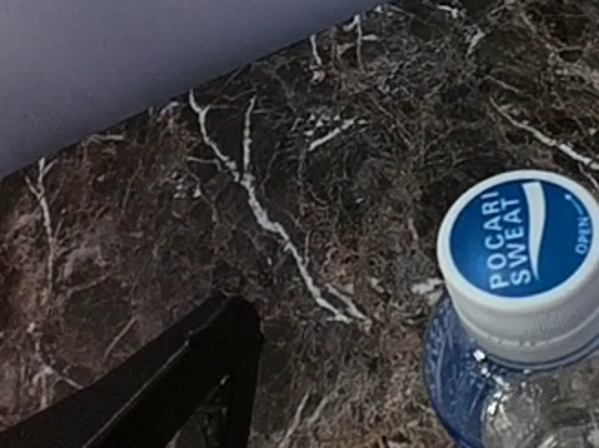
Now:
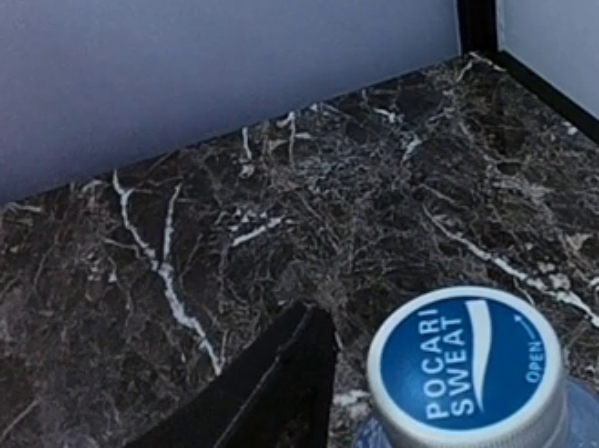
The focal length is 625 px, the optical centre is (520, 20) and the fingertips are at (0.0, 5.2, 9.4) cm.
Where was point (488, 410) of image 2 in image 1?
[543, 279]
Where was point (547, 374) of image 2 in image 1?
[594, 245]
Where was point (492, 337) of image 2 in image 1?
[546, 214]
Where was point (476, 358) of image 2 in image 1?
[532, 233]
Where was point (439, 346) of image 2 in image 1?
[500, 225]
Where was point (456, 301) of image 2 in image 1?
[514, 184]
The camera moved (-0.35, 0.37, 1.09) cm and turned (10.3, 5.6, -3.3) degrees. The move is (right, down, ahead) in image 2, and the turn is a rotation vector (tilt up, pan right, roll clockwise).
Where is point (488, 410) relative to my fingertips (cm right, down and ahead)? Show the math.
Match in image 1: (543, 279)
Lens distortion: too large to triangulate
Depth ≈ 7.5 cm
Right of the camera ≈ -0.4 cm
Down from the camera ≈ 5.4 cm
Offset = (right, down, depth) - fingertips = (-0.4, 5.4, 7.5) - (0.0, 5.2, 9.4) = (-0.4, 0.2, -1.9) cm
Would the fingertips close on that exact spot? yes
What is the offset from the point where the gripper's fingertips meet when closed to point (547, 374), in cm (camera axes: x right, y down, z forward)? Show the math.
Match in image 1: (594, 245)
Lens distortion: large, but it mostly cancels out here
With the camera's turn undone = (594, 245) rotated by (-10.3, -5.6, 3.3) degrees = (519, 383)
Shift in x = 519 - 547 = -28 px
Pixels from centre = 519 - 520 = -1 px
Depth = (focal length · move right - pixels from centre · move ahead) / shift = (625 · (-0.35) - (-1) · 1.09) / (-28) = (-218.75 - (-1.09)) / (-28) = -217.66 / (-28) = 7.8 cm
Right of the camera ≈ 0.4 cm
Down from the camera ≈ 5.0 cm
Offset = (right, down, depth) - fingertips = (0.4, 5.0, 7.8) - (0.0, 5.2, 9.4) = (0.4, -0.2, -1.6) cm
Would the fingertips close on that exact spot? yes
